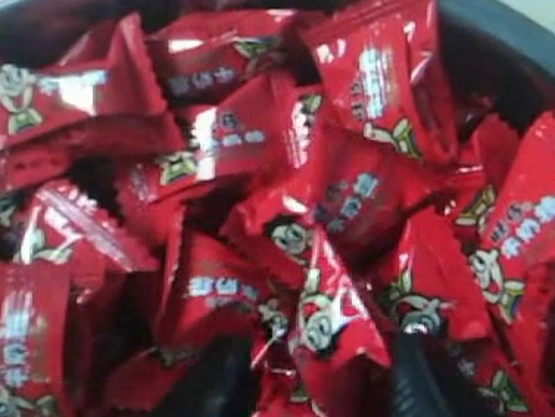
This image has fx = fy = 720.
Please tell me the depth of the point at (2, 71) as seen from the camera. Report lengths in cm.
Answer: 15 centimeters or so.
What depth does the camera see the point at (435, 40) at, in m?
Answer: Estimated at 0.14 meters.
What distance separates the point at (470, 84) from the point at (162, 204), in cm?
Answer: approx 7 centimeters
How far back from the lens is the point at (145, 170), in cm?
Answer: About 15 centimeters.
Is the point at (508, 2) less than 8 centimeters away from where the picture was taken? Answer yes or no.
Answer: no
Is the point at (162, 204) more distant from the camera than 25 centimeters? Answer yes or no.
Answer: no
